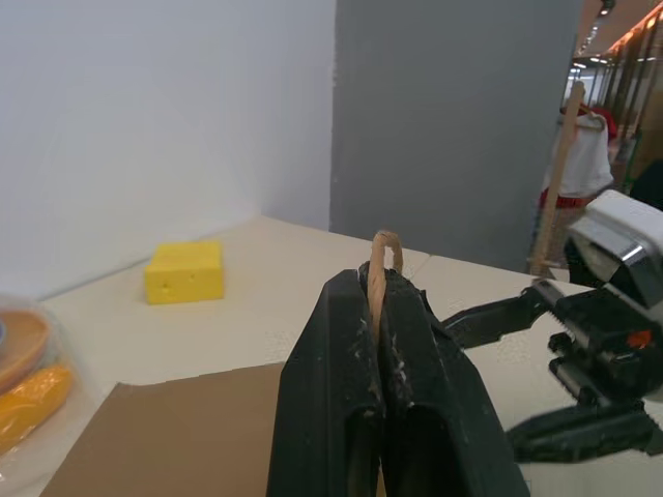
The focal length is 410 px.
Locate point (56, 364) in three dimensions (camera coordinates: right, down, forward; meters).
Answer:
(-0.249, 0.105, 0.365)

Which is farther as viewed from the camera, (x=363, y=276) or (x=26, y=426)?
(x=26, y=426)

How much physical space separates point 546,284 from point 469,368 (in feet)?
0.624

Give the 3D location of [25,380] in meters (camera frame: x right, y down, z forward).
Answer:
(-0.254, 0.109, 0.333)

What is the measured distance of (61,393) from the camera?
1.164 feet

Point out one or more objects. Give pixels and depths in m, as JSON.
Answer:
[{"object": "loop handle", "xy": [377, 267], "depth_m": 0.082}]

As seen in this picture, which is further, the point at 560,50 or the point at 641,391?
the point at 560,50

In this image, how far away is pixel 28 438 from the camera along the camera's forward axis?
1.091 feet

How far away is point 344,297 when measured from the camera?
0.075 metres

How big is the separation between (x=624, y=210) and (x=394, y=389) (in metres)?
0.161

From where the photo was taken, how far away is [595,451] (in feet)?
0.551

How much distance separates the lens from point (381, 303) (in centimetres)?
7.4

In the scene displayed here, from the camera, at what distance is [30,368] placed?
346 mm

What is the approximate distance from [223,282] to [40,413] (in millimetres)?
276

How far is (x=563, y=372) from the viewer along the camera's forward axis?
0.670 feet

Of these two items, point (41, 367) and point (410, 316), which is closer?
point (410, 316)

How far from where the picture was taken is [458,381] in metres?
0.061

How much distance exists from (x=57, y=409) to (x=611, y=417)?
0.413 metres
